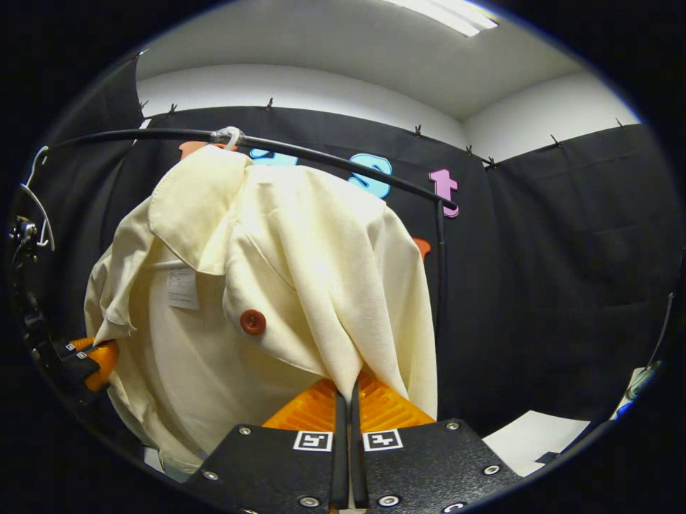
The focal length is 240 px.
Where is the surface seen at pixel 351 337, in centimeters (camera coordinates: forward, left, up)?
(11.6, -0.5, -4.9)

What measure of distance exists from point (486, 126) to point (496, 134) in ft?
0.715

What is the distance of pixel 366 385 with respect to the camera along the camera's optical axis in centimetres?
11.0

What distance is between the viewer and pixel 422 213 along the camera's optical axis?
100.7 centimetres

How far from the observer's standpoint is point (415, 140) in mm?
1083

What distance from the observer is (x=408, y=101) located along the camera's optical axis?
5.887 feet

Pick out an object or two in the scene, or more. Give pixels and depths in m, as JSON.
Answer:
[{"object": "red button", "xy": [252, 322], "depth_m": 0.118}]

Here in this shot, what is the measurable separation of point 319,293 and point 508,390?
1483mm

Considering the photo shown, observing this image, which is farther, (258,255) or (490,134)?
(490,134)

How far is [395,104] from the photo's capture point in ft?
5.661

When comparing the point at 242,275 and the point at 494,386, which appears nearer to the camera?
the point at 242,275

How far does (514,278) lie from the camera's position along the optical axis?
41.03 inches

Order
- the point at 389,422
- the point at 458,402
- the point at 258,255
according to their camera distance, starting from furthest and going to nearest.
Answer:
the point at 458,402, the point at 258,255, the point at 389,422

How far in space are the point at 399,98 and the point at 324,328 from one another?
2609 mm

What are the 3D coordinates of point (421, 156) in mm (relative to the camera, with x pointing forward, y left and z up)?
(1068, -420, 614)

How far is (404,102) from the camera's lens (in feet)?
5.810

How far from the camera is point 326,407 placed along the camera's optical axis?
0.299ft

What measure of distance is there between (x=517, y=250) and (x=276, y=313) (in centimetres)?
141.1
